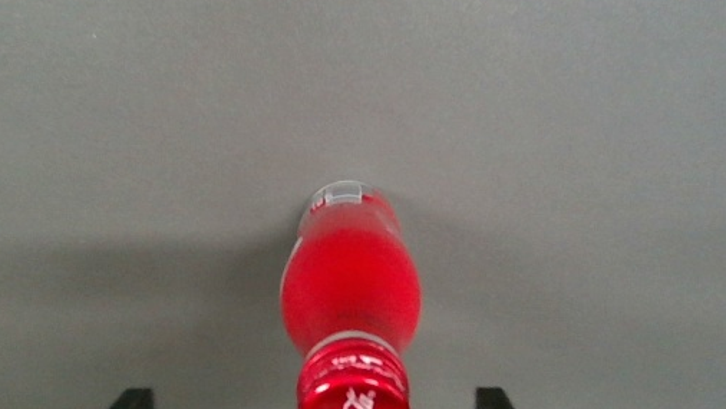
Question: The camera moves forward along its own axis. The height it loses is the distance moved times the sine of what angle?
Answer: About 76°

